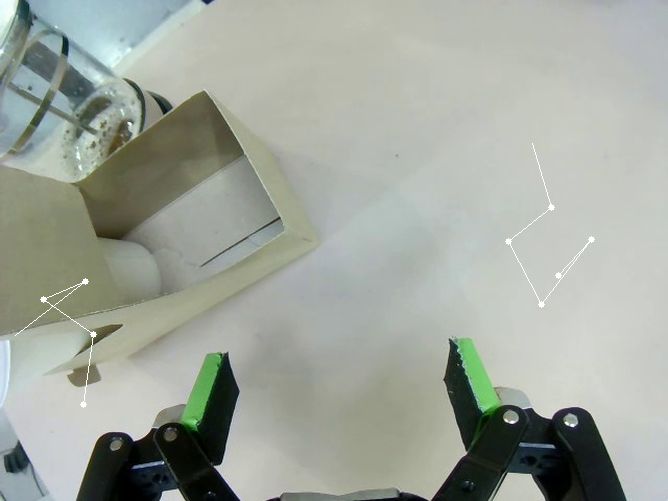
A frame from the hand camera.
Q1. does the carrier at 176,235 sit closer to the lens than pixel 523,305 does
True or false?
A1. False.

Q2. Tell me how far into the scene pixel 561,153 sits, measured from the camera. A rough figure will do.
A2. Pixel 561,153 has a depth from the camera of 227 millimeters.

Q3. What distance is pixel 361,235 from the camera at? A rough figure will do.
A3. From where the picture was taken, pixel 361,235 is about 241 millimeters away.

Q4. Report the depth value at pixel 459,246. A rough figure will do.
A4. The photo places pixel 459,246 at a depth of 233 millimeters.

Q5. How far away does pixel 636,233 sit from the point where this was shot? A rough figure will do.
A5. The depth of pixel 636,233 is 214 millimeters.

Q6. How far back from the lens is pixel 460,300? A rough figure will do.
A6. Pixel 460,300 sits 230 millimeters from the camera.

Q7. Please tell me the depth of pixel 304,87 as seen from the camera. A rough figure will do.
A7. Looking through the camera, pixel 304,87 is about 254 millimeters away.

